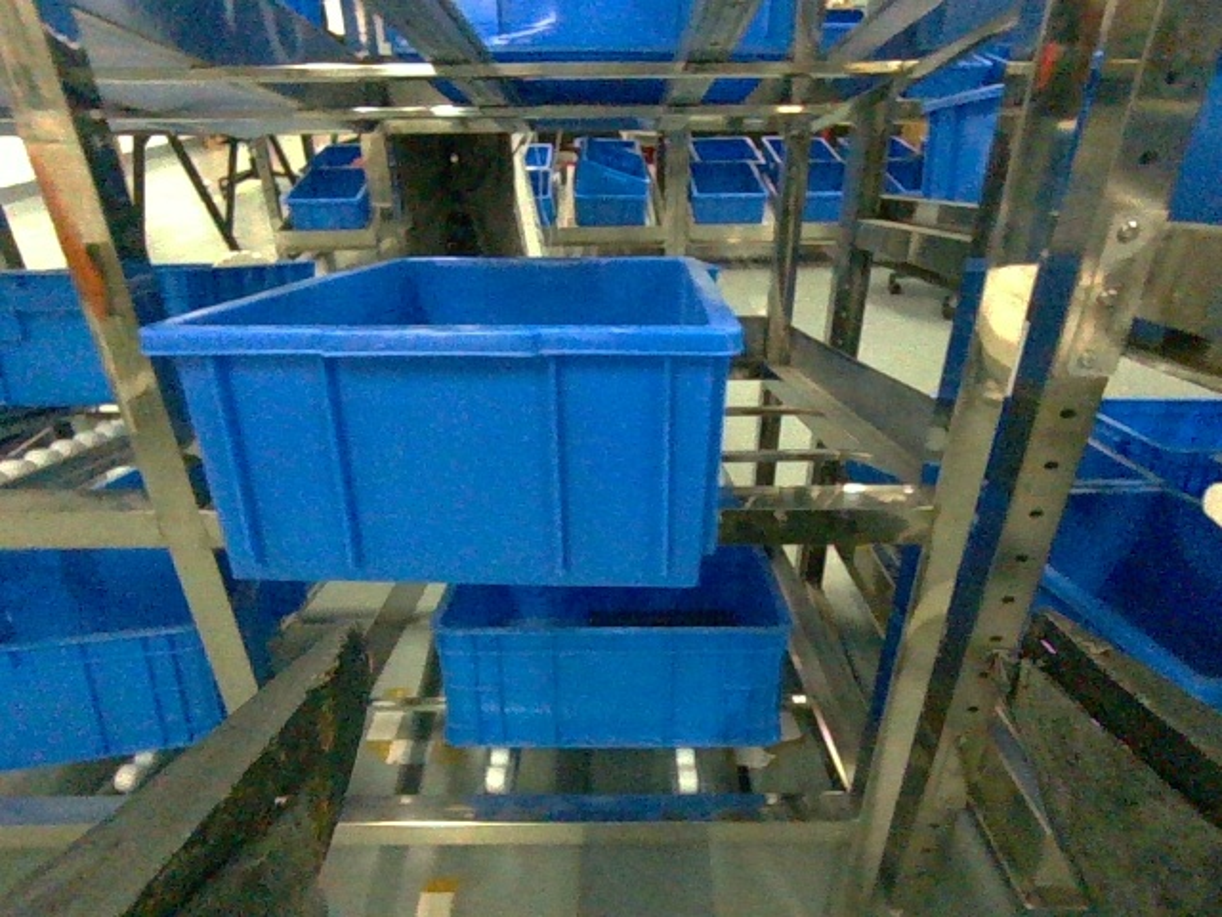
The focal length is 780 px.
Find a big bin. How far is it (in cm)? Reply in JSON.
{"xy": [449, 421], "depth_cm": 45.8}
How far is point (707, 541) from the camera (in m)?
0.505
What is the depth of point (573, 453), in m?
0.465
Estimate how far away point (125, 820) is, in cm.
6.7
